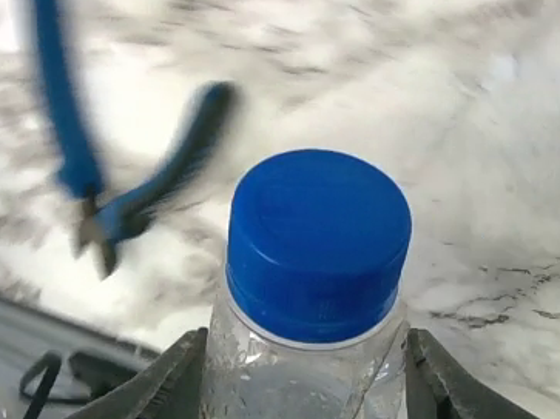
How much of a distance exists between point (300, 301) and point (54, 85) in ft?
0.77

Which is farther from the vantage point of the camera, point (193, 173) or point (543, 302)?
point (193, 173)

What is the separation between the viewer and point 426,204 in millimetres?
204

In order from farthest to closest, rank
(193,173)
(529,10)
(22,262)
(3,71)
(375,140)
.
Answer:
(22,262) → (3,71) → (193,173) → (375,140) → (529,10)

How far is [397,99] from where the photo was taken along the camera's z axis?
0.20m

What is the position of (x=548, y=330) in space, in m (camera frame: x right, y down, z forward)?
(0.089, 0.040, 0.189)

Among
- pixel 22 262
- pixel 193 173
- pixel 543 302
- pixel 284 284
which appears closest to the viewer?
pixel 284 284

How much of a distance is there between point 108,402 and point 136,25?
0.657 feet

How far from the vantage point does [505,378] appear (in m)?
0.21

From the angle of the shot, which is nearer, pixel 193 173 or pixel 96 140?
pixel 193 173

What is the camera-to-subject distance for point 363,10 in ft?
0.64

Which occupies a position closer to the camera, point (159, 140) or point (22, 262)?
point (159, 140)

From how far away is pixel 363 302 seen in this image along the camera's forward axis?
0.361 feet

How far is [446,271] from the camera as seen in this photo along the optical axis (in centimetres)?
20.8

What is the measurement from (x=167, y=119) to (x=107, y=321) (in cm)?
16.4

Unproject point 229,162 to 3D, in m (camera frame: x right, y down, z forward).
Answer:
(-0.021, -0.019, 0.260)

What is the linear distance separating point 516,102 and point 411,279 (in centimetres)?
7.6

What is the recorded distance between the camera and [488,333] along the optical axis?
20.5 cm

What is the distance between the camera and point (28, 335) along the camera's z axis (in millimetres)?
463

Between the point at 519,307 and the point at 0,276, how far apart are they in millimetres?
392

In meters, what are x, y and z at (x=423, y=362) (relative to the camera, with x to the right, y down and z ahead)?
(0.030, 0.032, 0.122)

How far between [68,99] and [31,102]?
4.9cm

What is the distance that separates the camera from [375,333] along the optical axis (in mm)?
120
